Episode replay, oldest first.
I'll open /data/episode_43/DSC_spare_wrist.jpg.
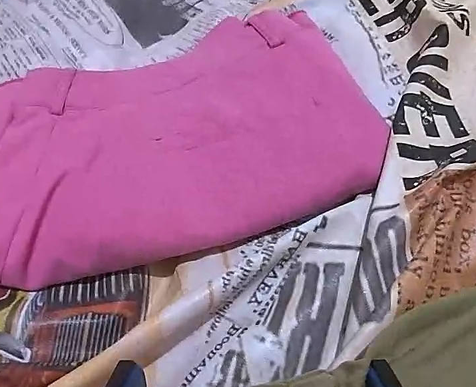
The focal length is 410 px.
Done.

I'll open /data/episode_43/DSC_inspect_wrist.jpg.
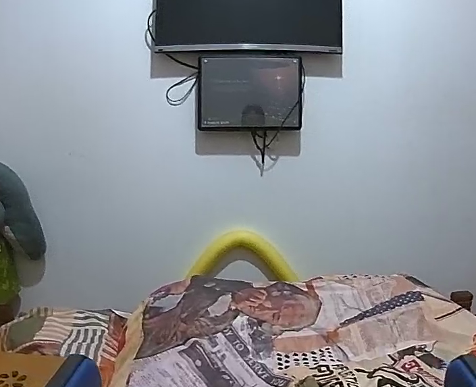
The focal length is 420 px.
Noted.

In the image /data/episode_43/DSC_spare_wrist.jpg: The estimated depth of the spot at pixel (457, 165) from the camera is 15.6 centimetres.
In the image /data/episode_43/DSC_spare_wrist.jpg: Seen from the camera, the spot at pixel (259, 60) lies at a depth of 25.1 centimetres.
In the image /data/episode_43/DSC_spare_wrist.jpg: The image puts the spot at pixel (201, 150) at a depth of 21.9 centimetres.
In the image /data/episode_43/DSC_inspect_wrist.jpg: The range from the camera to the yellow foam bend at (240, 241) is 168.5 centimetres.
